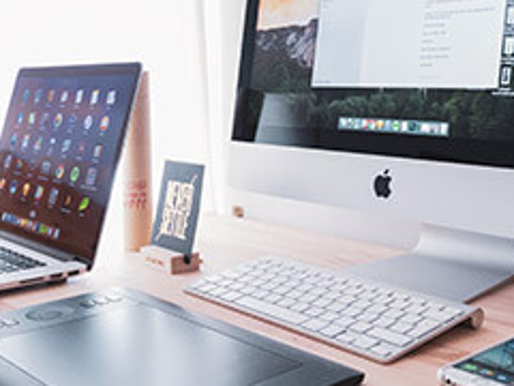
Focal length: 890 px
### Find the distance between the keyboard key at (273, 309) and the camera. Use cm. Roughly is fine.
83 cm.

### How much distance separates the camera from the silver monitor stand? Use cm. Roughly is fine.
97 cm.

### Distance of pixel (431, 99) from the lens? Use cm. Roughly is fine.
91 cm.

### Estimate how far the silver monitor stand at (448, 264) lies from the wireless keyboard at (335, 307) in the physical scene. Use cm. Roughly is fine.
20 cm.

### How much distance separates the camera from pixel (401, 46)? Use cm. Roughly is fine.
94 cm.

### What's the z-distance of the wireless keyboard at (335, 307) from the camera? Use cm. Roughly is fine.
81 cm.

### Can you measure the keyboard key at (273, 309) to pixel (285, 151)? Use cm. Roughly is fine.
26 cm.

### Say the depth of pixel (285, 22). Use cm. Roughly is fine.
108 cm.

